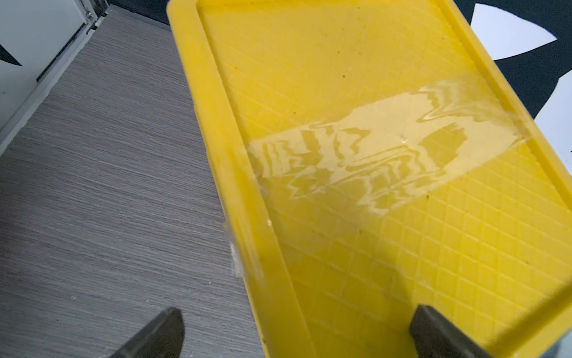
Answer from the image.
Query: Find the distance between point column 175, row 254 and the camera. Give it in centimetres. Return JSON.
Result: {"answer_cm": 28.8}
Query: Range to point column 24, row 54 (centimetres)? Return JSON.
Result: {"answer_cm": 36.8}
Query: How far from the camera would you say point column 527, row 185 is (centimetres)? Return JSON.
Result: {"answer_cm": 12.7}
